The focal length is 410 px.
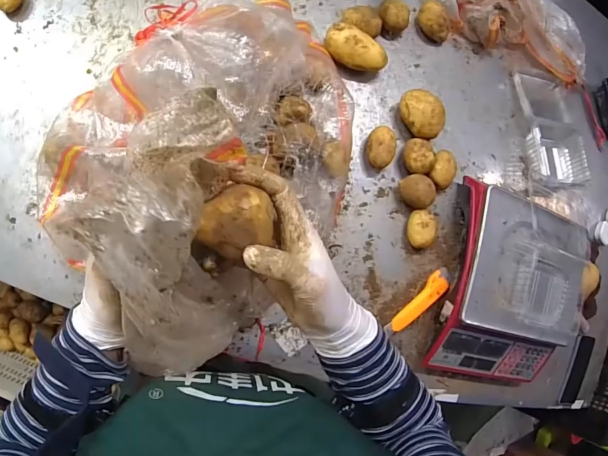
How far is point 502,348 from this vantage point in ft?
2.177

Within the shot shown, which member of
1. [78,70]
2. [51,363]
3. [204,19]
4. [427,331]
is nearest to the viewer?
[51,363]

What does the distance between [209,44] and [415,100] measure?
1.178ft

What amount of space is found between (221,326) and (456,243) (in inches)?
20.39

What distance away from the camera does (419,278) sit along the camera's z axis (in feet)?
2.287

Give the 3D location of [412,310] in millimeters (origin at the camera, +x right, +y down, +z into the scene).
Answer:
(187, 137, 669)

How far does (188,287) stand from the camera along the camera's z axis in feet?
0.977

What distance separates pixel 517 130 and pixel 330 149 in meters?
0.460

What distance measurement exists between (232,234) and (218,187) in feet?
0.115

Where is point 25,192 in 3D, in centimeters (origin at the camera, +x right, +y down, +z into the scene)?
(-44.0, -5.2, 54.4)

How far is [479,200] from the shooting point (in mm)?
642

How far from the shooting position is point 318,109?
65.4 centimetres

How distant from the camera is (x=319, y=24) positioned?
0.685 meters

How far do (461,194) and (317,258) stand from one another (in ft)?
1.682

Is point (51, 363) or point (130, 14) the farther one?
point (130, 14)

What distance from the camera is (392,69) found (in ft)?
2.347

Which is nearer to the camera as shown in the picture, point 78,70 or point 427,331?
point 78,70

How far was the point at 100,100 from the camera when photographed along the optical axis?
53.2cm

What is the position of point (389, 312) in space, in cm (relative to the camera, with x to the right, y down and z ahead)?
(14.8, 14.1, 67.5)

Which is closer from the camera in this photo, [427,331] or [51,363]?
[51,363]

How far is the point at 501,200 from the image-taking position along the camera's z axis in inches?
24.67

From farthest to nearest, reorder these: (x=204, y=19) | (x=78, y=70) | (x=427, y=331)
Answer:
(x=427, y=331)
(x=78, y=70)
(x=204, y=19)

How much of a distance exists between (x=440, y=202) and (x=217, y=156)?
1.786 feet
